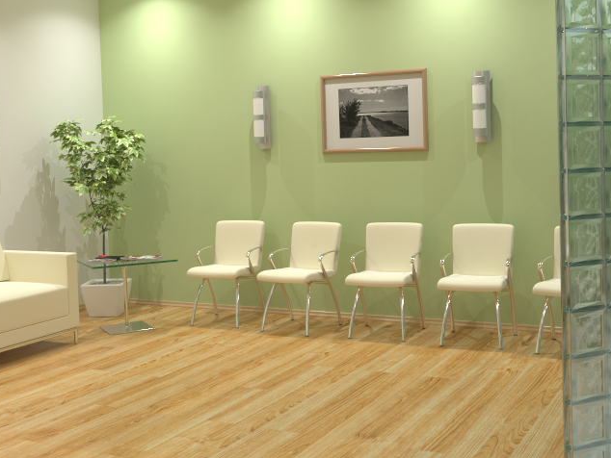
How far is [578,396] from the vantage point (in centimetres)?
370

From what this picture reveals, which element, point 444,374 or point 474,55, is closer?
point 444,374

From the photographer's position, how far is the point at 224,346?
22.1ft

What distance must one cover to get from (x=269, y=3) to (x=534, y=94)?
2587mm

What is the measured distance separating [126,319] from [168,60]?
2582 millimetres

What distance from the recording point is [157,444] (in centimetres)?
457

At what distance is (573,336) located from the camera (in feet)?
12.0

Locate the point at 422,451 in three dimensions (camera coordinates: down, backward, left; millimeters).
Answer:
(1110, -4322, -585)

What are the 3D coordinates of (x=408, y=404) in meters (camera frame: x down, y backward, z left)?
(1.04, -5.10, -0.61)

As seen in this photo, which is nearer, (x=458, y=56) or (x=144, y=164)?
(x=458, y=56)

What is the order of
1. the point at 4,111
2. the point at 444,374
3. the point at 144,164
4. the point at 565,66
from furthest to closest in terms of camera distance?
the point at 144,164
the point at 4,111
the point at 444,374
the point at 565,66

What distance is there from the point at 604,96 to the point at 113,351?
4412mm

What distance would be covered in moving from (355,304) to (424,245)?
854mm

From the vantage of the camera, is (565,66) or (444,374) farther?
(444,374)

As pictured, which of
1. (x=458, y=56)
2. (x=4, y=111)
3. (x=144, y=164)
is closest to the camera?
(x=458, y=56)

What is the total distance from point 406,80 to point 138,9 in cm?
296

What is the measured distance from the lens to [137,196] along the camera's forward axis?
8.66 metres

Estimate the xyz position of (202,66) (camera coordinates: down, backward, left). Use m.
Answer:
(-1.56, -8.15, 0.99)

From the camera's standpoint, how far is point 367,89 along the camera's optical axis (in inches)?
291

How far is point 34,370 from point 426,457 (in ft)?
10.5

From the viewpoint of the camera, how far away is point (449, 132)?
7080 mm

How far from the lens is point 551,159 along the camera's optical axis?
6717 mm

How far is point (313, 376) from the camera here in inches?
228
